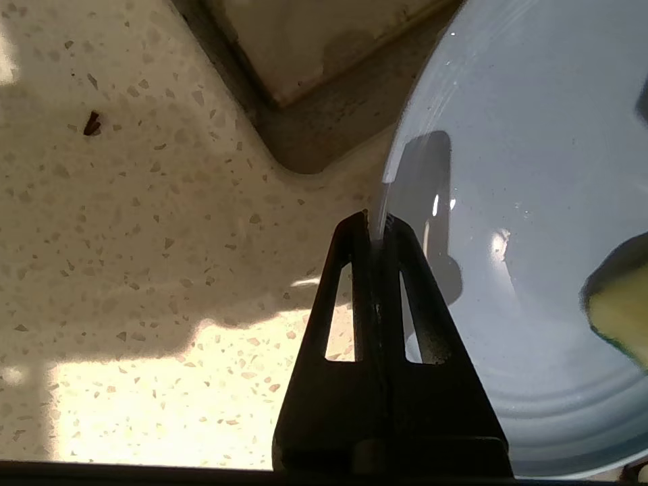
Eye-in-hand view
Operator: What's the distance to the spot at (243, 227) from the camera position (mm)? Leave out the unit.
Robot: 152
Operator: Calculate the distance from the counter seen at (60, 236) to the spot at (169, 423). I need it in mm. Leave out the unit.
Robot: 83
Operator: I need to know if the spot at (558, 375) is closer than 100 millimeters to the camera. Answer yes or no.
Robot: No
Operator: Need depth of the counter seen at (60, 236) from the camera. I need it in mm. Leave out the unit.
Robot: 142
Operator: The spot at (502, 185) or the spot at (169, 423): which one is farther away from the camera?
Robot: spot at (169, 423)
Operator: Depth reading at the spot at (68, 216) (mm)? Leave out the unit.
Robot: 140
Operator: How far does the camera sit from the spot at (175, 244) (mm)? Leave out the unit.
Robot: 150
